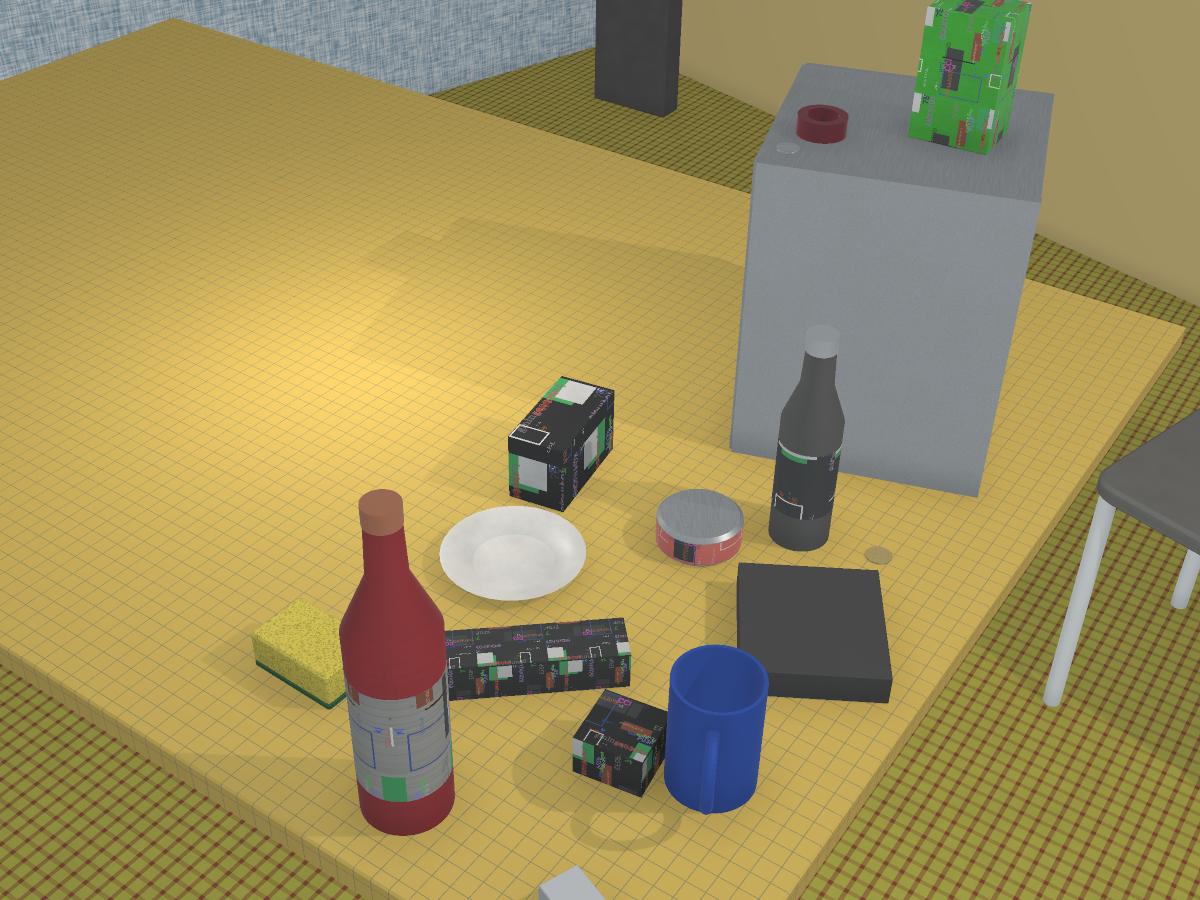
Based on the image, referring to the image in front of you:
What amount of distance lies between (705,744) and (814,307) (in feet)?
1.630

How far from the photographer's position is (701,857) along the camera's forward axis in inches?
44.29

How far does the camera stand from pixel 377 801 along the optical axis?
111.9 centimetres

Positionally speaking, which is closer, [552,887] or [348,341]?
[552,887]

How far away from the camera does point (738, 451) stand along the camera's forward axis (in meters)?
1.552

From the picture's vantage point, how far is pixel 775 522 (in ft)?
4.664

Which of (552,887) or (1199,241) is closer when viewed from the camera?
(552,887)

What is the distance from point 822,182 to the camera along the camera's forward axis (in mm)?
1350

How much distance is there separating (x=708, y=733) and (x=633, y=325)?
0.754m

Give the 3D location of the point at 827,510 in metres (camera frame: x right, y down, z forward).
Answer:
(0.219, 0.058, 1.404)

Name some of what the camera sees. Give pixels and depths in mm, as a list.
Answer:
- box (815, 631): 1288 mm
- can (699, 527): 1395 mm

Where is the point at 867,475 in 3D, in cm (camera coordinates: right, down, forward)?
(27.9, 2.7, 152.1)

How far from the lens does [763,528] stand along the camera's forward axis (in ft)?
4.760

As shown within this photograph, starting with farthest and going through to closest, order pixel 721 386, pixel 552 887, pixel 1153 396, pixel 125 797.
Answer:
pixel 1153 396, pixel 125 797, pixel 721 386, pixel 552 887

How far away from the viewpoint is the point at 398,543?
999 mm

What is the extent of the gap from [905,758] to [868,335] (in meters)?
1.100

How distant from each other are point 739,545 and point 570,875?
0.435 metres

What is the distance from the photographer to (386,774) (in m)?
1.096
